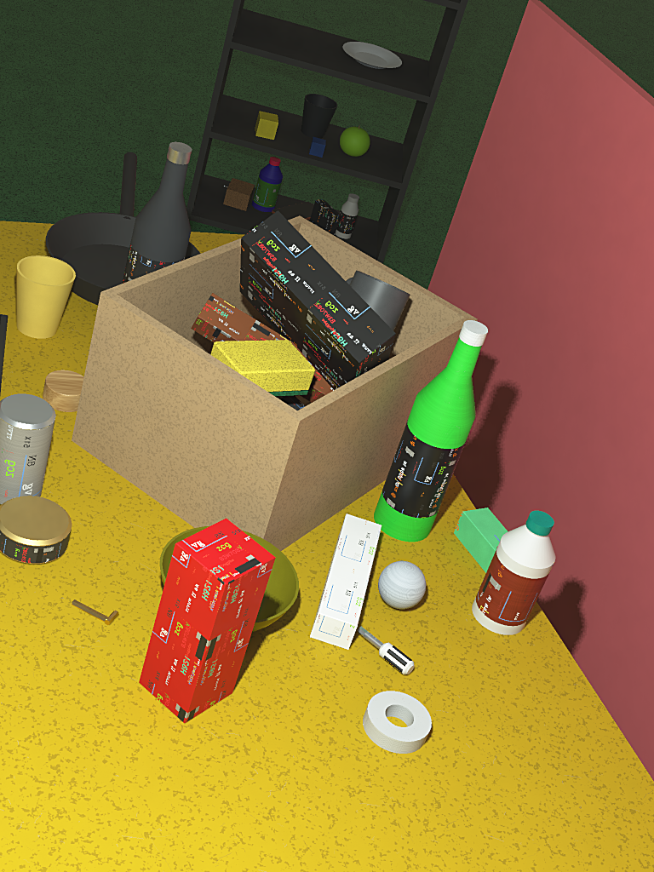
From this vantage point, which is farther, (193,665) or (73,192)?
(73,192)

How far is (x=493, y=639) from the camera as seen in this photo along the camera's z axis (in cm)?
166.3

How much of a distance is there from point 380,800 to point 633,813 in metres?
0.28

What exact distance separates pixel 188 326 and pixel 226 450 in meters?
0.27

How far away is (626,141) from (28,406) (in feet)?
3.21

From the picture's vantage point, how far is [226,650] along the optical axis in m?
1.41

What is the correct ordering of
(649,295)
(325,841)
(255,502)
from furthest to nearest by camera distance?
(649,295), (255,502), (325,841)

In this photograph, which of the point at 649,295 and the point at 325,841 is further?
the point at 649,295

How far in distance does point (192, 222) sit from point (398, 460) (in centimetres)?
217.7

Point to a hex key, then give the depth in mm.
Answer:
[95,613], 1515 mm

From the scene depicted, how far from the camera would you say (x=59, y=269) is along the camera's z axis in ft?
6.33

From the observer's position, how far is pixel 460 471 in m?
2.46

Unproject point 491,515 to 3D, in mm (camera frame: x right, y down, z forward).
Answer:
(212, 102, 1799)

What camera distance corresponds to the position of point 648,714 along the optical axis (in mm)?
2002

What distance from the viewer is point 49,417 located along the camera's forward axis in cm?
158.0

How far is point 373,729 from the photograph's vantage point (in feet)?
4.83

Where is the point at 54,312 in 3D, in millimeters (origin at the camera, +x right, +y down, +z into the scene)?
(-371, -167, 1902)

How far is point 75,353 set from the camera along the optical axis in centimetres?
191.7
